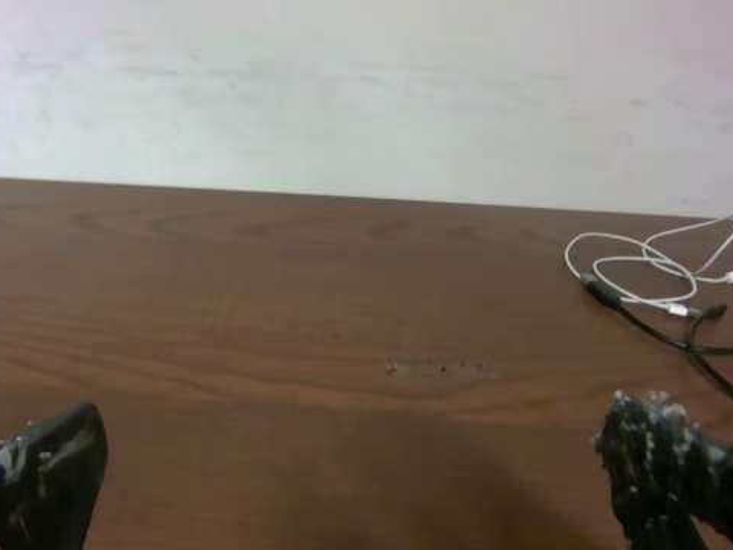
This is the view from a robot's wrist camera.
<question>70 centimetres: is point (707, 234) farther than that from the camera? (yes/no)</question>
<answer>no</answer>
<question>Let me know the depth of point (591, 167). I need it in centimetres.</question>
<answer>58.4</answer>
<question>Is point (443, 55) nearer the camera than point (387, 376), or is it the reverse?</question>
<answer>point (387, 376)</answer>
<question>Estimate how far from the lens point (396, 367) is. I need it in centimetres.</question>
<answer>35.9</answer>
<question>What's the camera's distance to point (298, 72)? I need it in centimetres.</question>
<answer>54.2</answer>
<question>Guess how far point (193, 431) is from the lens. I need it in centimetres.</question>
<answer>30.1</answer>
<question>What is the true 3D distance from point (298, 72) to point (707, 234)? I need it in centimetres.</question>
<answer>49.2</answer>
